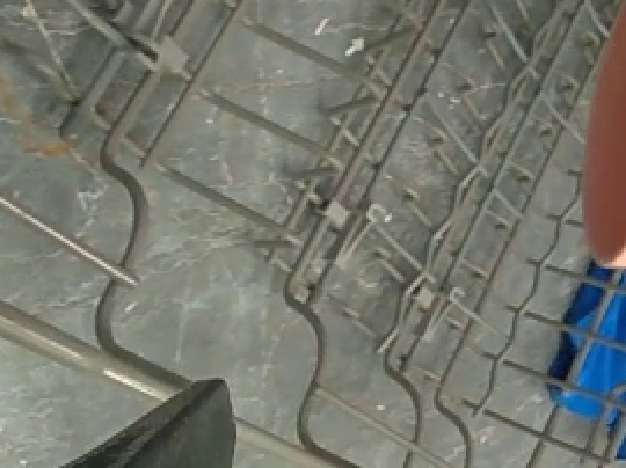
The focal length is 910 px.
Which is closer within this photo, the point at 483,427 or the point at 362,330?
the point at 362,330

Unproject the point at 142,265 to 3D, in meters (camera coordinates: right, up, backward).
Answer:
(-0.056, -0.011, -0.313)

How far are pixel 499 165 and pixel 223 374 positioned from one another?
189 mm

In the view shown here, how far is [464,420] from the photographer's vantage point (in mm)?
510

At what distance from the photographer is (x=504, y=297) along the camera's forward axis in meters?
0.505

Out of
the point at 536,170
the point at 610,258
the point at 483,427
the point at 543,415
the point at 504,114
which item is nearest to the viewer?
the point at 610,258

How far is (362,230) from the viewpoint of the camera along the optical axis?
38.2 centimetres

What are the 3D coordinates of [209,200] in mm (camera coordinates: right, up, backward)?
(-35, 11, -327)

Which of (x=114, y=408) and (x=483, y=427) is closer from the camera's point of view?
(x=114, y=408)

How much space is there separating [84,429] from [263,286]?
0.086 meters

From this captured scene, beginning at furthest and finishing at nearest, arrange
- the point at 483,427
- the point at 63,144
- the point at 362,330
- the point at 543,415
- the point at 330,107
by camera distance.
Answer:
the point at 543,415 → the point at 483,427 → the point at 362,330 → the point at 330,107 → the point at 63,144

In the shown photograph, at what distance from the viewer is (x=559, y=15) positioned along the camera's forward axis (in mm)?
462

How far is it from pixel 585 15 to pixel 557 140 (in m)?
0.070

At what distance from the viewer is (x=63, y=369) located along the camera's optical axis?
301 mm

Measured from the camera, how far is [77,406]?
308mm

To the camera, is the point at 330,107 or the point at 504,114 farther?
the point at 504,114

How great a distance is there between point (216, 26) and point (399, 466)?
10.39 inches

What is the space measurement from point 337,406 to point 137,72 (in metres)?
0.189

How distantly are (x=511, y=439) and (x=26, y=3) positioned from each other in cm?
41.4

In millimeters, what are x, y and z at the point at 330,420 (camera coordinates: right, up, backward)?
(9, -86, -414)

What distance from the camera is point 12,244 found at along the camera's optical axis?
0.908 ft

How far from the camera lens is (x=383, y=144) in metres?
0.389

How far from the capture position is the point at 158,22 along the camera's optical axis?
0.286 meters
